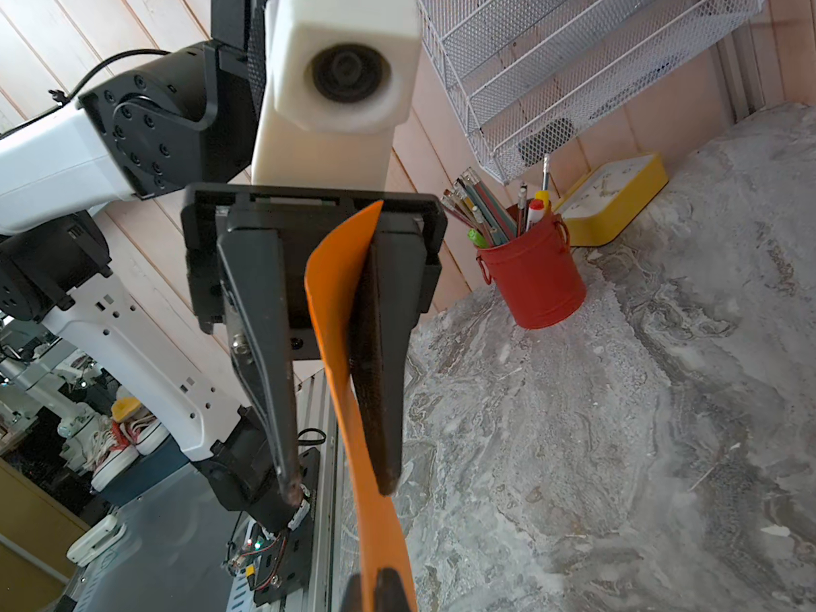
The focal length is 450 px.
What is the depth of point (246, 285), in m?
0.141
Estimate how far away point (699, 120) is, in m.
0.659
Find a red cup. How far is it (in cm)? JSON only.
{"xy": [530, 266], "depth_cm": 51.7}
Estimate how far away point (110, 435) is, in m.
0.919
